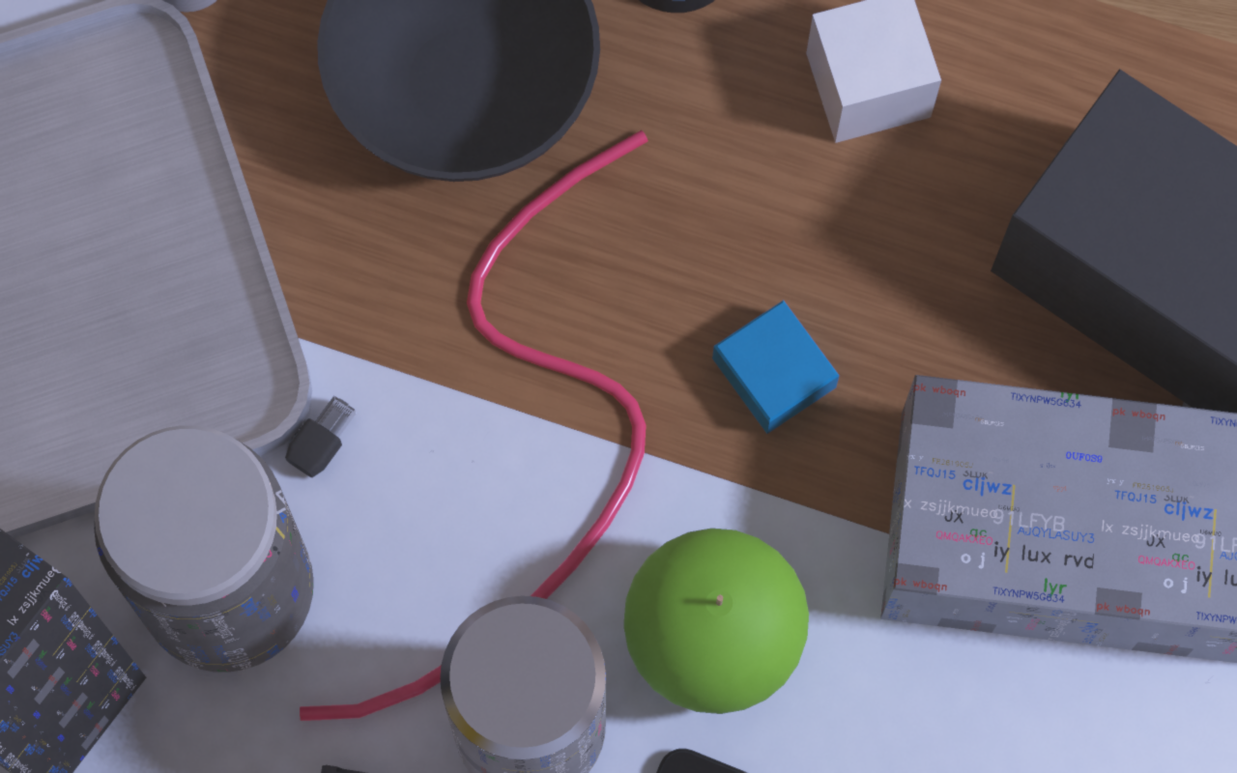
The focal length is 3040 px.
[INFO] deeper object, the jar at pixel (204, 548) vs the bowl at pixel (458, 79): the bowl
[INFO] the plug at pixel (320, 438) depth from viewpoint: 4.4 feet
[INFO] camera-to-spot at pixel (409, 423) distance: 4.5 feet
